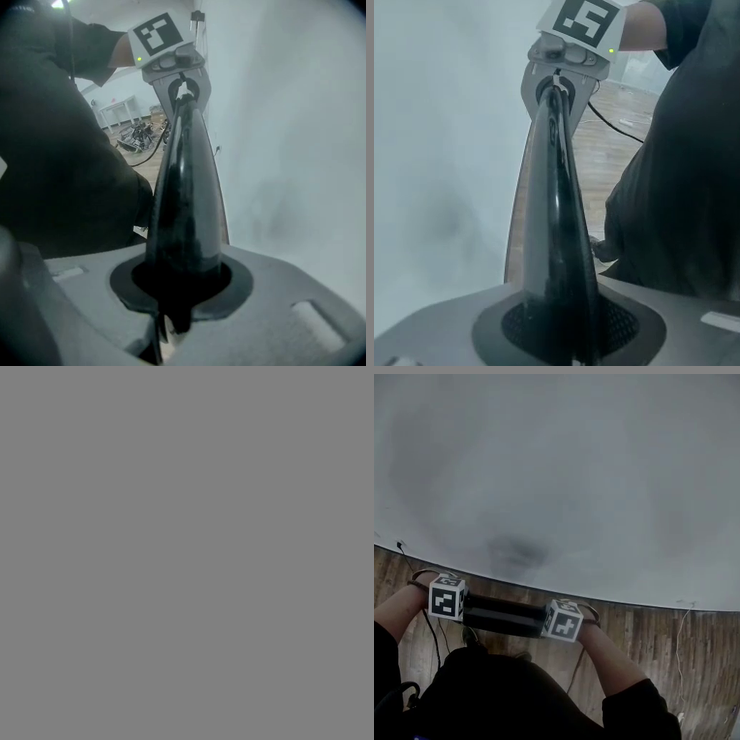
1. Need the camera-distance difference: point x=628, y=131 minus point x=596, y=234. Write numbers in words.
forty-one inches
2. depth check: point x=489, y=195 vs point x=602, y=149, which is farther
point x=602, y=149
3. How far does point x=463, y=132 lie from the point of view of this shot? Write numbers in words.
eighteen inches
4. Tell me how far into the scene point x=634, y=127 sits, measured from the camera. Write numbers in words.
eighty-six inches
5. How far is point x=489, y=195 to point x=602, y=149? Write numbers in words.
fifty-five inches
